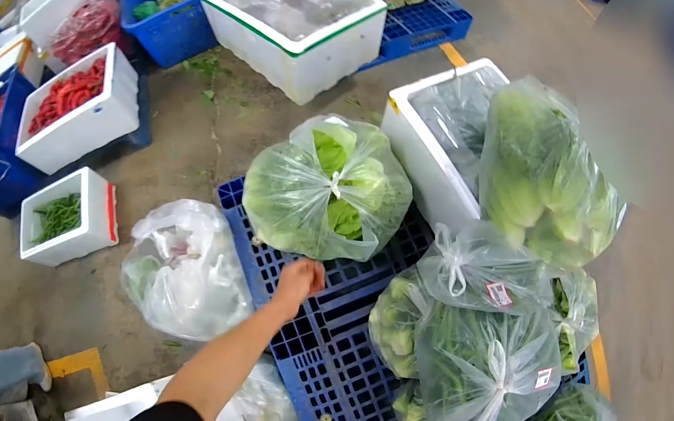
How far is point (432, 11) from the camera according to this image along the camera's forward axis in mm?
1509

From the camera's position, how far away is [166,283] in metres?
0.875

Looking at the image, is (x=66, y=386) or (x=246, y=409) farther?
(x=66, y=386)

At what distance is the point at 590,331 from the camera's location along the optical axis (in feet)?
2.481

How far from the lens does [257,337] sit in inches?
17.36

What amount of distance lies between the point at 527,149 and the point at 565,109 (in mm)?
172

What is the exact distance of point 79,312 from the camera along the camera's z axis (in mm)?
1080

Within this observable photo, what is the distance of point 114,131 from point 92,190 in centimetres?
25.9

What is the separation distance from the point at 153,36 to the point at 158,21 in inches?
3.31

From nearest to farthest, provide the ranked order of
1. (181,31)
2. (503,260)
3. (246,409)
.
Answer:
(503,260), (246,409), (181,31)

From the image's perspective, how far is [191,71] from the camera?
146.6 centimetres

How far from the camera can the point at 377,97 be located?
1.423 metres

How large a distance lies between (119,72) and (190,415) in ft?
4.316

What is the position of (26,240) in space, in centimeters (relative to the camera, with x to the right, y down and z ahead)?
(-137.3, 8.9, 95.9)

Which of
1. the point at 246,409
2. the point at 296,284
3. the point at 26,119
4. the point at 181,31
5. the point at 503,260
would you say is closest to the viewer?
the point at 296,284

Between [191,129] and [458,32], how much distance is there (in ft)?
4.825

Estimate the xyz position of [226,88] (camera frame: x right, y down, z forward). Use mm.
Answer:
(-501, -589, 1410)

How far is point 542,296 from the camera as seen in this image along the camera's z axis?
604 mm

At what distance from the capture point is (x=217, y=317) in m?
0.972

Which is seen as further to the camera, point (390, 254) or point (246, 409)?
point (390, 254)

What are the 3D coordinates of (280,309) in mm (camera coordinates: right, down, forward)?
(-88, 157, 497)

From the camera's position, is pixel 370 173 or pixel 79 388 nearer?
pixel 370 173

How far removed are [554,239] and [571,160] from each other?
0.176m
